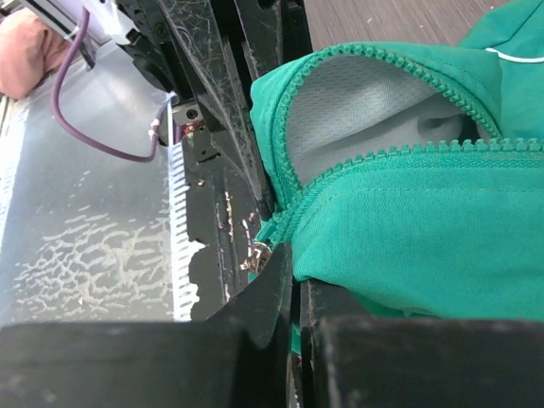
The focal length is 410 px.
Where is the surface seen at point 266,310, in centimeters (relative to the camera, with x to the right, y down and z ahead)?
(-0.1, 2.2, 8.6)

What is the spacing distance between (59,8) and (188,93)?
0.656 m

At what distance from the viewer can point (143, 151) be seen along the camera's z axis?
1.962 feet

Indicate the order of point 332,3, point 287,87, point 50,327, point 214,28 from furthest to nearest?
point 332,3 → point 214,28 → point 287,87 → point 50,327

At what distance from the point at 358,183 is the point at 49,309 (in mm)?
560

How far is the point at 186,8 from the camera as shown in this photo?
0.159 metres

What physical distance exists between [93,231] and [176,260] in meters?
0.168

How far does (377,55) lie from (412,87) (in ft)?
0.057

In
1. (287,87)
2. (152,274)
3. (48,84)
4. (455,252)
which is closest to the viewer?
(455,252)

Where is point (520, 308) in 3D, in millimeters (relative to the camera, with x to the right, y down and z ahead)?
(64, 27, 99)

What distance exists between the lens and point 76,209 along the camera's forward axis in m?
0.617

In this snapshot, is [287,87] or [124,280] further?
[124,280]

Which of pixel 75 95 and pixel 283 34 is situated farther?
pixel 75 95

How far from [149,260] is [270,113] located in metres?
0.401

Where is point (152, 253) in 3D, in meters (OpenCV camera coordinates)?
(-0.141, 0.059, 0.503)

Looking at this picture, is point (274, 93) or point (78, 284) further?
point (78, 284)

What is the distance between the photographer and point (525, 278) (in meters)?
0.100

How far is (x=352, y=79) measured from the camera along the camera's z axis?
12.9 centimetres

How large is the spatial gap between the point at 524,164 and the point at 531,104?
0.830 ft

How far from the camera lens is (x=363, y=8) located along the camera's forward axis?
50.3 centimetres

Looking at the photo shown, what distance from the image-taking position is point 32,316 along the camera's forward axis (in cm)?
56.5

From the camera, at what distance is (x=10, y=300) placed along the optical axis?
603mm

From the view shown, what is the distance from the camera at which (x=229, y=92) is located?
158mm
